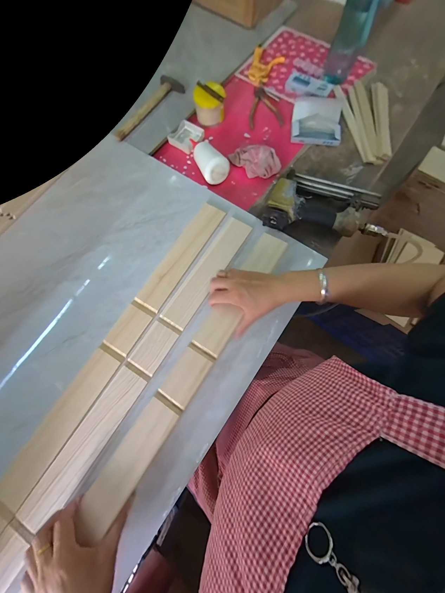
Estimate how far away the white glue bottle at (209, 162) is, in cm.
54.8
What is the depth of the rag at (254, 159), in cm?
54.7
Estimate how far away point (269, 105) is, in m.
0.61
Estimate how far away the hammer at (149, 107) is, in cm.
59.5
